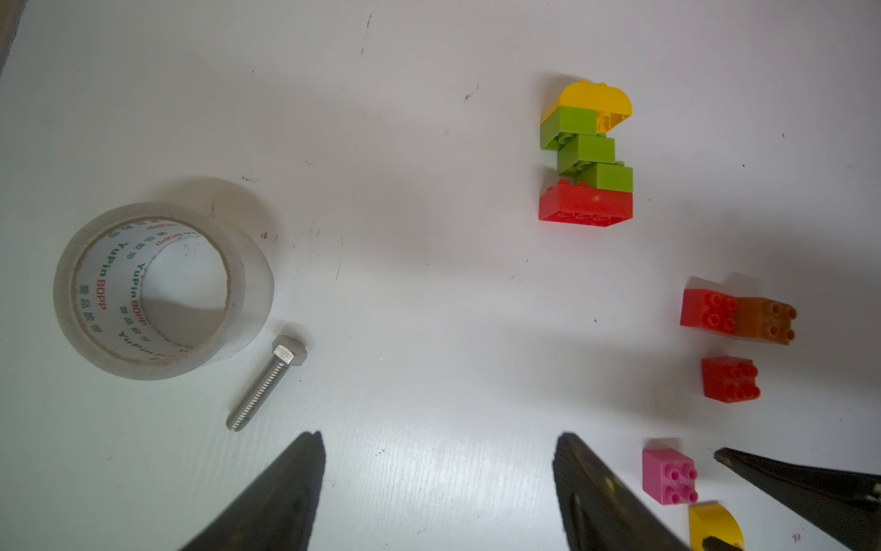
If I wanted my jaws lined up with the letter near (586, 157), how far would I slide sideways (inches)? 4.5 inches to the right
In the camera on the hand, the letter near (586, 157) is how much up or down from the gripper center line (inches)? 2.2 inches up
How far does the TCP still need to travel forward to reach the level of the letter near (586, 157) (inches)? Roughly 7.5 inches
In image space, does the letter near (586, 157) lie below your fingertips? No
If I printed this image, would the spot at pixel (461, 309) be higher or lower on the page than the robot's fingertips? Higher
